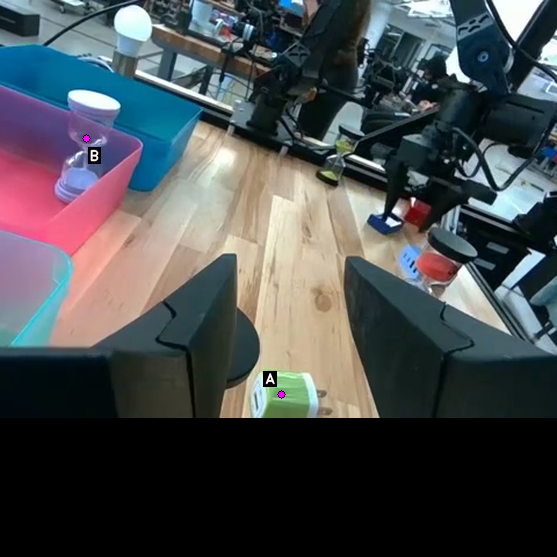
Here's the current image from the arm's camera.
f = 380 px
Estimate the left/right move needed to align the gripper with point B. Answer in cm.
16.8cm to the left, roughly.

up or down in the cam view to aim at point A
Shift down.

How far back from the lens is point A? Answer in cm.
Its depth is about 23.8cm.

